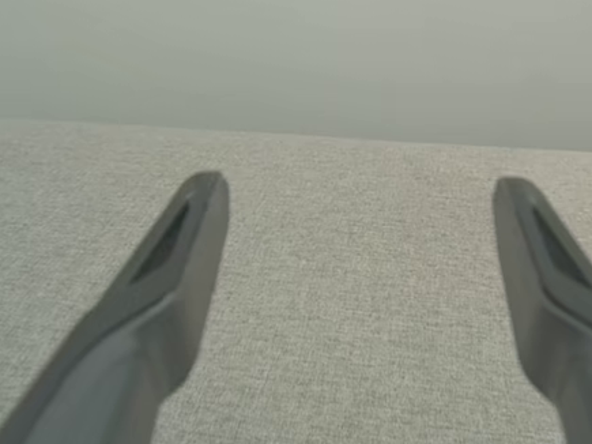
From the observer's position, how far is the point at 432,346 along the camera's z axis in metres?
0.279

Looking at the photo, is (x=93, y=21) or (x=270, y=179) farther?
(x=93, y=21)

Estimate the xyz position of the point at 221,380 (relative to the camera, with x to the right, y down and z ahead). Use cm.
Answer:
(-2.9, 6.0, 27.2)

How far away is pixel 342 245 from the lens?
1.088 feet

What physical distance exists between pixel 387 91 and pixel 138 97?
264 millimetres

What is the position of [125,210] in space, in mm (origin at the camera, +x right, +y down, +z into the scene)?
(-92, -7, 370)

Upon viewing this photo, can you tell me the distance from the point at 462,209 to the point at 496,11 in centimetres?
24.9

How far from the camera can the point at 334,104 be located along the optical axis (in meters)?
0.628

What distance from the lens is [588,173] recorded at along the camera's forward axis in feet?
1.261

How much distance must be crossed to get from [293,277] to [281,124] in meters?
0.367

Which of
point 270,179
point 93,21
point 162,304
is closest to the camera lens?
point 162,304

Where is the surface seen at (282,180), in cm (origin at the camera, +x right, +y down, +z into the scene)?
(-0.8, -2.4, 38.7)

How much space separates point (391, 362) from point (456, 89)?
369mm

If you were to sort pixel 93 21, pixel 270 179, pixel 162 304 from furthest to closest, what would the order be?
pixel 93 21 → pixel 270 179 → pixel 162 304

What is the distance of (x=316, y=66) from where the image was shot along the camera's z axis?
0.610 m

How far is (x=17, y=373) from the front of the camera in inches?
11.13

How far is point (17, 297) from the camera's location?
1.043ft

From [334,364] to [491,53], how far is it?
0.373m

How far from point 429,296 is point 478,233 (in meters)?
0.058

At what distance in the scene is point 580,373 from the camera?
0.076 m

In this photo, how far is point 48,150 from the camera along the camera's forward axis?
43.9cm
